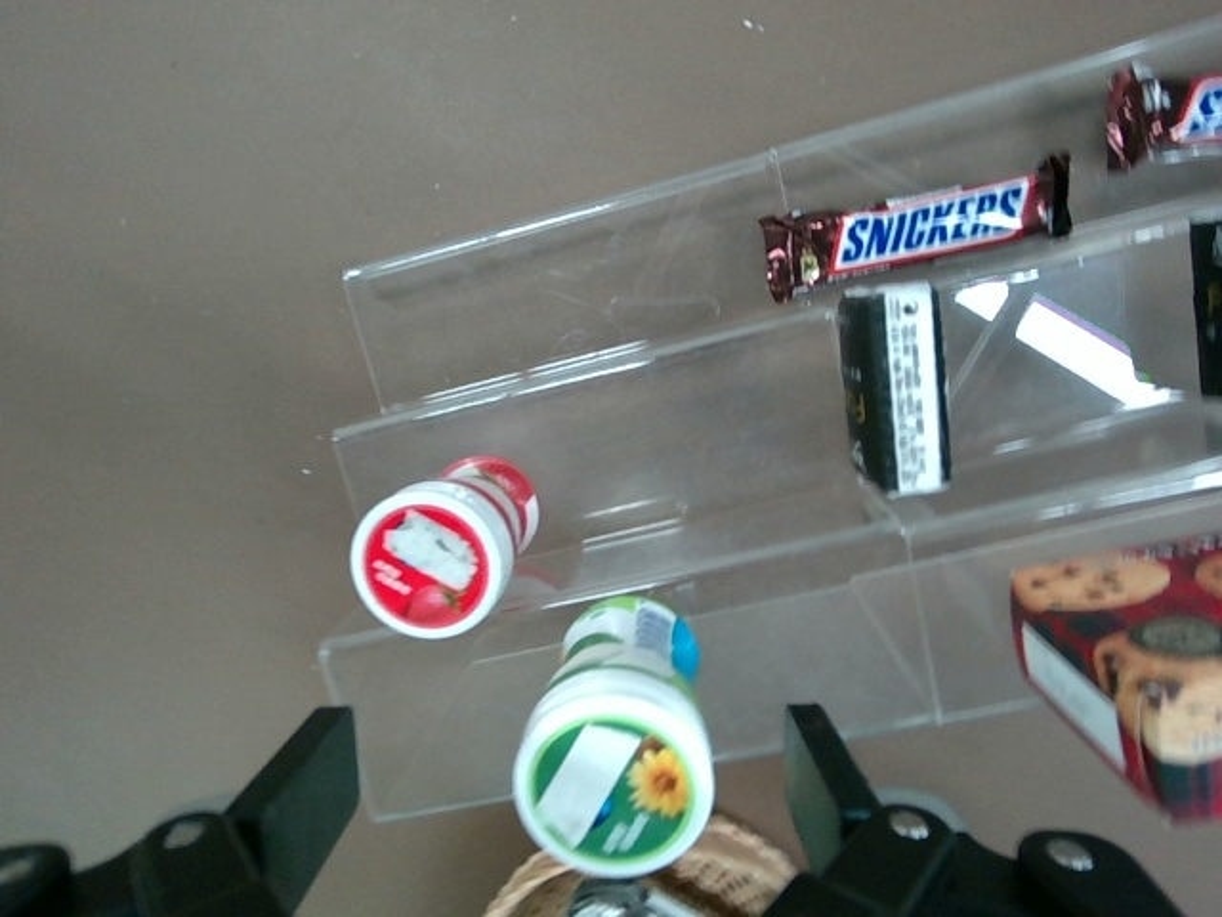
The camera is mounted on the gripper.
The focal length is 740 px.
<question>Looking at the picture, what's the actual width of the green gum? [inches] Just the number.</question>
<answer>2.1</answer>
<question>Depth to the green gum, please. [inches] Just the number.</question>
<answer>7.7</answer>
